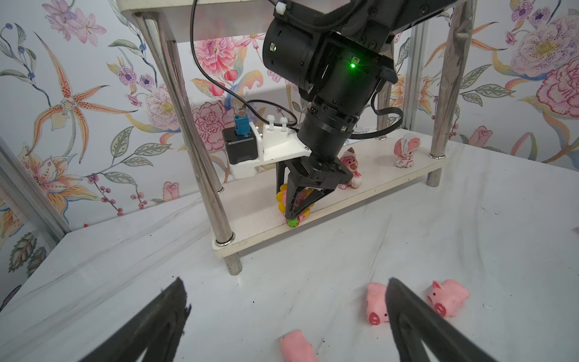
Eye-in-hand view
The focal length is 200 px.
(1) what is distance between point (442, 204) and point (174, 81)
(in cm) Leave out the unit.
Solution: 49.3
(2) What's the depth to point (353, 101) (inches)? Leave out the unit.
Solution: 8.3
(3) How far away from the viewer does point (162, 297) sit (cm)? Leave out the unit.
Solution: 8.0
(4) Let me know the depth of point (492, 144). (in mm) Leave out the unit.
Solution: 620
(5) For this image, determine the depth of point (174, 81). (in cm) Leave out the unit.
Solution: 20.7
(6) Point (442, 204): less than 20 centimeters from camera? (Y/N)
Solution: N
